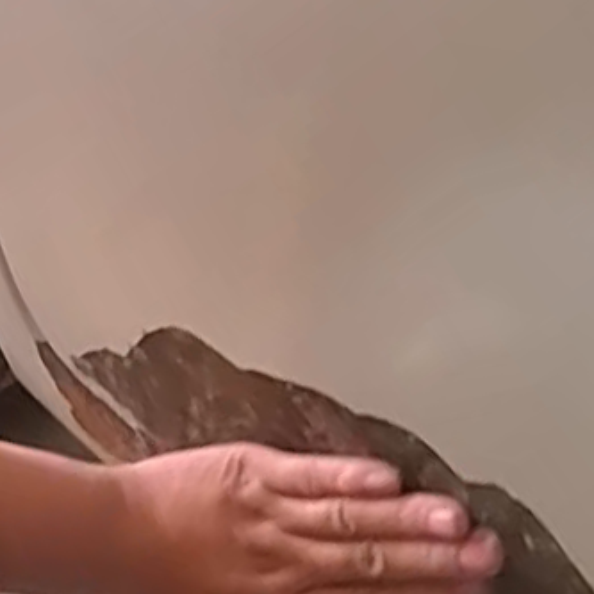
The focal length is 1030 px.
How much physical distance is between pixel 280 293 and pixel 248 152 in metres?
0.168

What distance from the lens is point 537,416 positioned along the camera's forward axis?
2.902ft

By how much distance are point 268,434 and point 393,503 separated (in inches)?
2.86

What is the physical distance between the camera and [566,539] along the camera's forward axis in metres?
0.852

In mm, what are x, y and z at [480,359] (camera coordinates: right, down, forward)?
(155, 54, 894)

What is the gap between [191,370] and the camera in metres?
0.457

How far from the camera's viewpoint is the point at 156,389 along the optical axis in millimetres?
490

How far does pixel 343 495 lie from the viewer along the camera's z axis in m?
0.400

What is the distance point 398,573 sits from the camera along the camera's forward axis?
15.38 inches

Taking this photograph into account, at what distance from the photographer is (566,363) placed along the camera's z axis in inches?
33.83

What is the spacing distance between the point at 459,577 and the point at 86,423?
27.3cm

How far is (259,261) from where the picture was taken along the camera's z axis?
121.8 cm

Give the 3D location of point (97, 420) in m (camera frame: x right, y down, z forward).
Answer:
(-0.114, 0.070, 0.575)

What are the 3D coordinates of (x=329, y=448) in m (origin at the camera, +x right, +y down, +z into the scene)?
(0.012, 0.061, 0.415)

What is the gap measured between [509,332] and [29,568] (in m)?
0.571

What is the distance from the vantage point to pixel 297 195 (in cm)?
117.4
